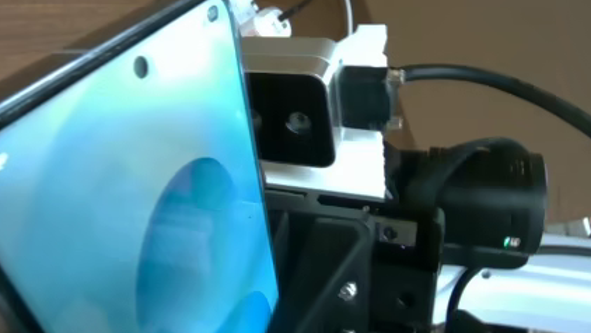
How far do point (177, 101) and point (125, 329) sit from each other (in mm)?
39

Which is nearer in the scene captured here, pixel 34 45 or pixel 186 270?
pixel 186 270

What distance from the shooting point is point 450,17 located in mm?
834

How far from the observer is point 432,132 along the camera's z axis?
919 mm

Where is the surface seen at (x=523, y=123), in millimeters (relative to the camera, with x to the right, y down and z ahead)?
(416, -78, 834)

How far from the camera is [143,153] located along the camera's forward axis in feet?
0.242

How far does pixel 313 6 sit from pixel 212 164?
0.690 metres

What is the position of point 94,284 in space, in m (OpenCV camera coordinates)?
(-0.030, 0.018, 0.066)

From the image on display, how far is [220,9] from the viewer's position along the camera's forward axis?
0.090 m

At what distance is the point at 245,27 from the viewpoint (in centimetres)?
51.5

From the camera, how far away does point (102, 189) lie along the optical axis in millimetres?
66

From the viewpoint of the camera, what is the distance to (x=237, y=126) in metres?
0.100

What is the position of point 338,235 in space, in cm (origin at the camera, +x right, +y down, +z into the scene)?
(1.5, 2.4, 15.7)

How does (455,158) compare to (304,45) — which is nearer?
(304,45)

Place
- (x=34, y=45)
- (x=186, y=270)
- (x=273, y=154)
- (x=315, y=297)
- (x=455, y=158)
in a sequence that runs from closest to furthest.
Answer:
(x=186, y=270) → (x=315, y=297) → (x=273, y=154) → (x=455, y=158) → (x=34, y=45)

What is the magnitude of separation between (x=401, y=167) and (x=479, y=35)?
2.175ft

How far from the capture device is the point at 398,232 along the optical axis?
176 mm

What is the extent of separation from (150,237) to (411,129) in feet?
2.966

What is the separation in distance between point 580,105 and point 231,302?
2.773 ft

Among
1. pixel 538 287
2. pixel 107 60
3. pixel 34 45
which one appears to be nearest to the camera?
pixel 107 60

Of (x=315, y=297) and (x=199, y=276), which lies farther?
(x=315, y=297)

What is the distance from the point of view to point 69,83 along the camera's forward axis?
0.196 ft

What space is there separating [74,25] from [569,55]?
753mm
